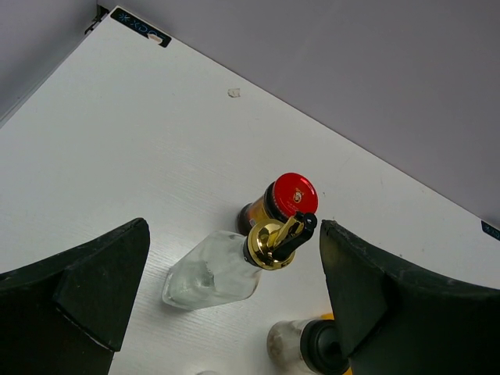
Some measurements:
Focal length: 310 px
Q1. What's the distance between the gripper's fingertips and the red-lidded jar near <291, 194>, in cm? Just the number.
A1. 25.3

